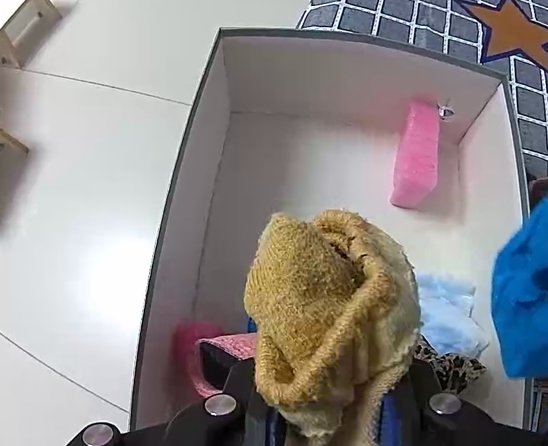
> What's the z-distance of the pink sponge at (416,154) from the camera? Use a full sentence.
Looking through the camera, the pink sponge at (416,154) is about 27.8 centimeters away.
> The spot at pixel (537,143) and the spot at pixel (187,338): which of them is farther from the lens? Use a full sentence.
Of the spot at pixel (537,143) and the spot at pixel (187,338), the one sitting further away is the spot at pixel (537,143).
> Which one is deeper in the image, the spot at pixel (385,324) or the spot at pixel (195,160)? Use a full sentence.
Between the spot at pixel (195,160) and the spot at pixel (385,324), the more distant from the lens is the spot at pixel (195,160).
> Given the spot at pixel (413,241) and the spot at pixel (344,240), return the one closer to the camera. Use a full sentence.
When the spot at pixel (413,241) and the spot at pixel (344,240) are compared by distance to the camera, the closer is the spot at pixel (344,240).
> For this image, determine the depth of the spot at pixel (472,328). Use a full sentence.
The spot at pixel (472,328) lies at roughly 23.6 centimeters from the camera.
